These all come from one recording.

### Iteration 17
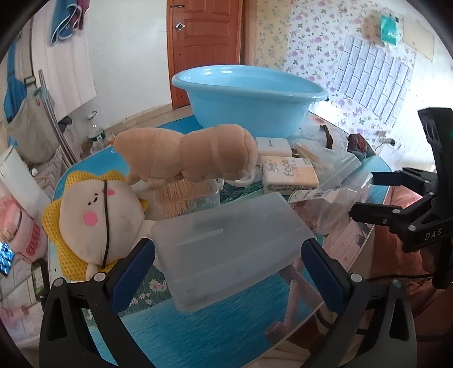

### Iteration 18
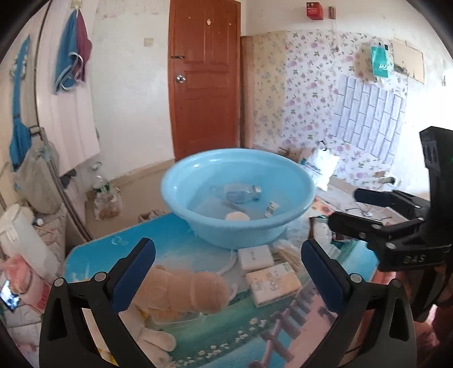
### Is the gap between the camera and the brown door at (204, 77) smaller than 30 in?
no

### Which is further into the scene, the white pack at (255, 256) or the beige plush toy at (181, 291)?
white pack

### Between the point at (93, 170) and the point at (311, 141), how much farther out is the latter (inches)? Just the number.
13.9

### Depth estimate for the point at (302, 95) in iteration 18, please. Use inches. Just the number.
54.6

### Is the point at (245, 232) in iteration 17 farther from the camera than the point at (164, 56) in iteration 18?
no

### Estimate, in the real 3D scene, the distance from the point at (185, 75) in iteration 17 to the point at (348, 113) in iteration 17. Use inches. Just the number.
60.9

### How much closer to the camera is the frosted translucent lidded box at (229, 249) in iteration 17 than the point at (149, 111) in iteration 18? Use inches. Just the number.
46.6

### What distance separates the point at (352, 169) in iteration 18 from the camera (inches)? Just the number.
50.3

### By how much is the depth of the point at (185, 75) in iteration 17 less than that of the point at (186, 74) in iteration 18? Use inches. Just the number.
42.9

